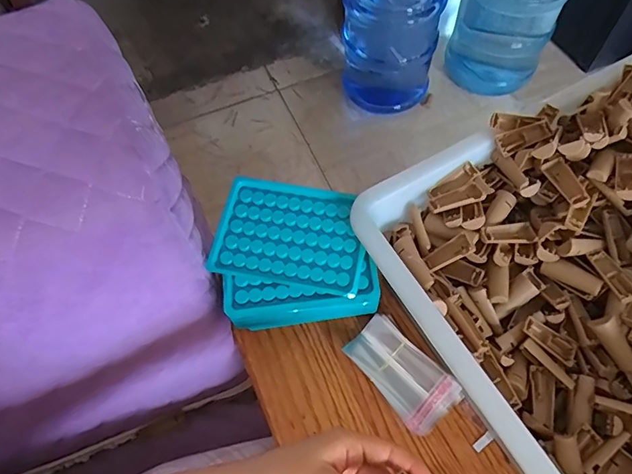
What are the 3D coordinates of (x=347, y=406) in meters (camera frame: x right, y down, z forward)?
(0.030, 0.160, 0.450)

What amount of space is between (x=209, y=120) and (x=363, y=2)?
0.506m

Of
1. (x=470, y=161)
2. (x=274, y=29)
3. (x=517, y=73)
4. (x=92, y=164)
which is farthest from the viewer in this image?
(x=274, y=29)

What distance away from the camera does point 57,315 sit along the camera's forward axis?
345mm

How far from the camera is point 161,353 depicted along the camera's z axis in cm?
43.6

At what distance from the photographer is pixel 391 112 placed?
1.268 meters

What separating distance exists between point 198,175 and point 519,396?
38.21 inches

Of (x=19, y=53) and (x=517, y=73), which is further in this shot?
(x=517, y=73)

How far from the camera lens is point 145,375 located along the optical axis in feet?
1.472

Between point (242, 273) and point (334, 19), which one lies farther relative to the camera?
point (334, 19)

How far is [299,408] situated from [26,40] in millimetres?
377

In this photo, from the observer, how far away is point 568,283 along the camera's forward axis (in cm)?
41.3

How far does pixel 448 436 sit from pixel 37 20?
47.9 cm

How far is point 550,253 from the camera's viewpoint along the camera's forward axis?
417 millimetres

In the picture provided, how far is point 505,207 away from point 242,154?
3.018ft

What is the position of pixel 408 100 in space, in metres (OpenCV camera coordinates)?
(0.248, -0.366, 1.248)

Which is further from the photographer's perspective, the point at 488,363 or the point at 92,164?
the point at 488,363

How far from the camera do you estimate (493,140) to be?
0.431 m

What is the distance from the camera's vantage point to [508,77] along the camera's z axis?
131.1 cm

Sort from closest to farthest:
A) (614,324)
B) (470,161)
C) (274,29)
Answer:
(614,324)
(470,161)
(274,29)

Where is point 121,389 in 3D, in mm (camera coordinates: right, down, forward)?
(-181, 142, 449)

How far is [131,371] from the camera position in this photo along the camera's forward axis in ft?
1.424

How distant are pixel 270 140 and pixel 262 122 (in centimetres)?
5.8
